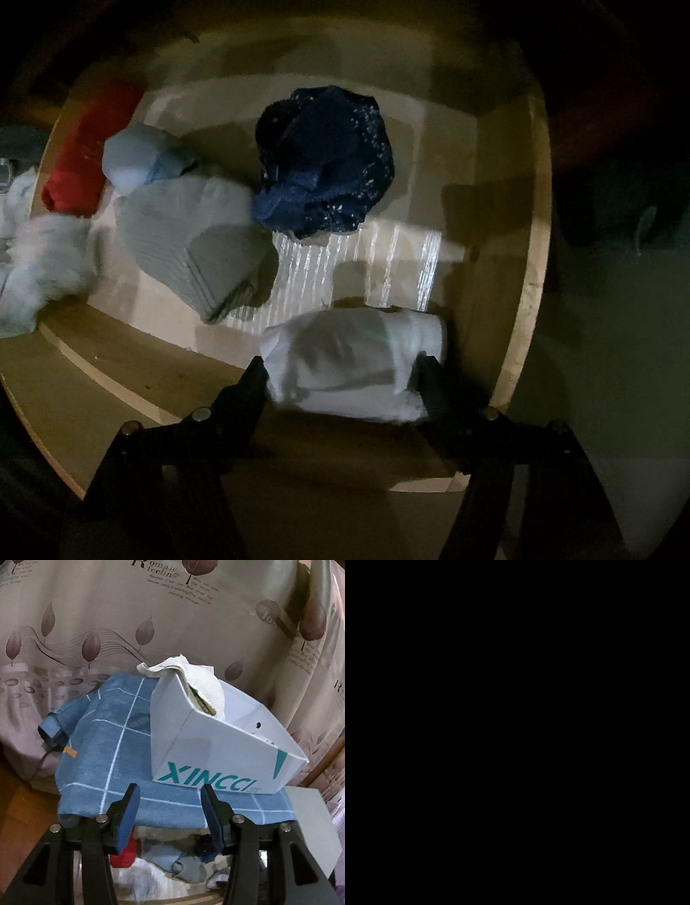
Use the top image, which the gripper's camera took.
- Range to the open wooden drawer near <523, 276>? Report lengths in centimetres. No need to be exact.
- 8 centimetres
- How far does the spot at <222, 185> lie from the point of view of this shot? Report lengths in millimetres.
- 121 millimetres
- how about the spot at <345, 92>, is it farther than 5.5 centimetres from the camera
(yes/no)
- yes
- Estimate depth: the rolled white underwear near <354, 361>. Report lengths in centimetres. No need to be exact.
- 10 centimetres
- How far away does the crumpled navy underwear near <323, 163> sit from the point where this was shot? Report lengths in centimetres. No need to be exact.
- 10 centimetres
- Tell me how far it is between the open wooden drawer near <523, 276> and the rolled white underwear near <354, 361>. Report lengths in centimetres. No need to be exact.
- 8 centimetres
